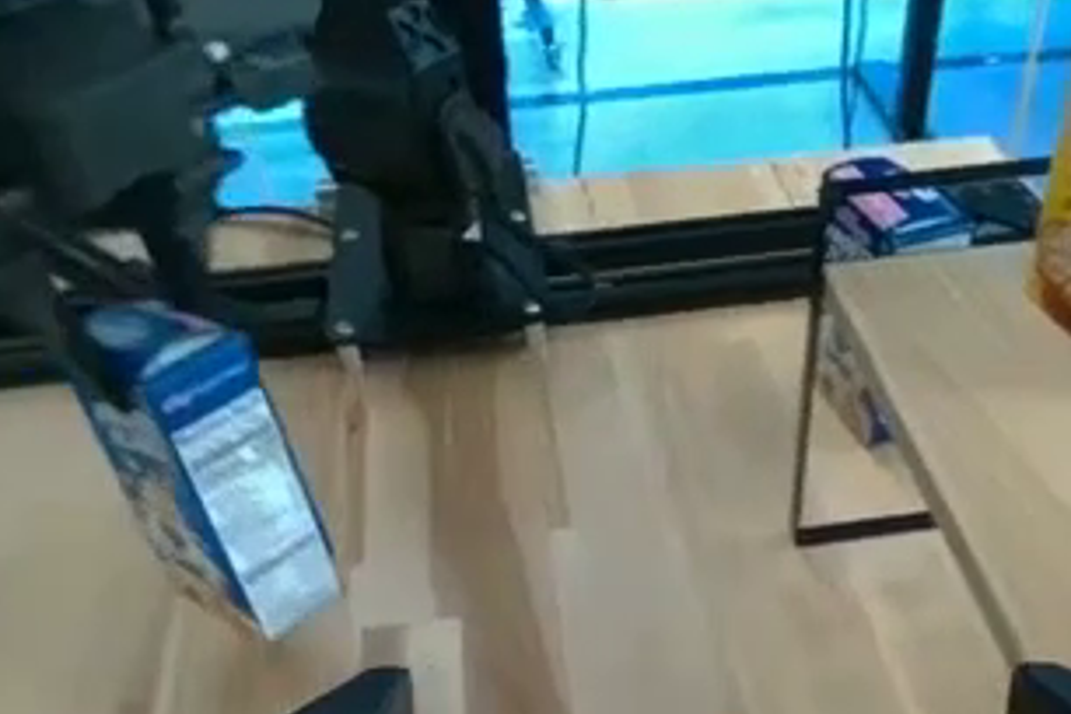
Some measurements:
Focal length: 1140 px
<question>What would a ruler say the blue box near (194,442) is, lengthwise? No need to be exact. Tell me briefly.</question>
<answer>Looks like 131 mm.</answer>
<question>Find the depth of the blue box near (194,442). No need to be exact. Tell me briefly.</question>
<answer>Roughly 391 mm from the viewpoint.</answer>
